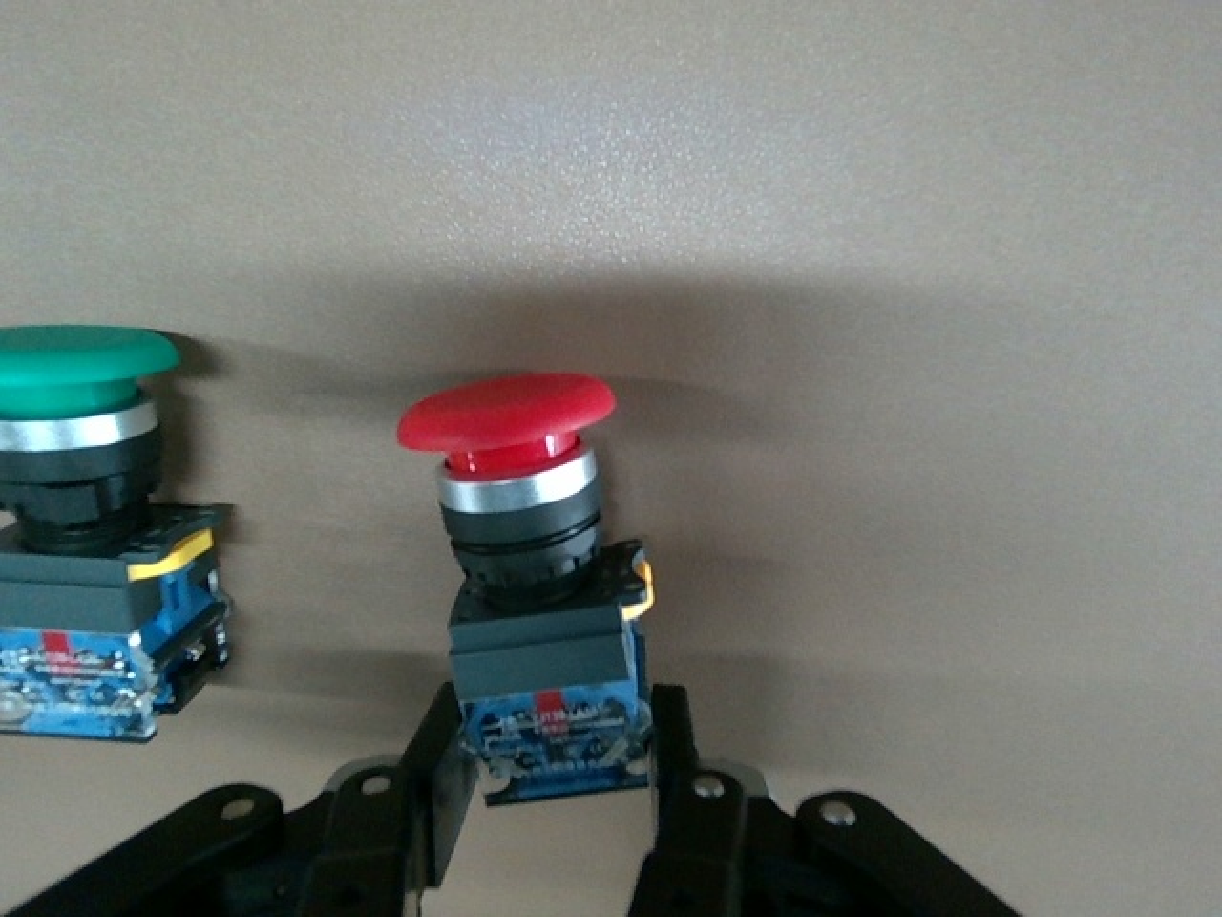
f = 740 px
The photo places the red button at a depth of 122 millimeters.
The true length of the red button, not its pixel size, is 35 millimeters.
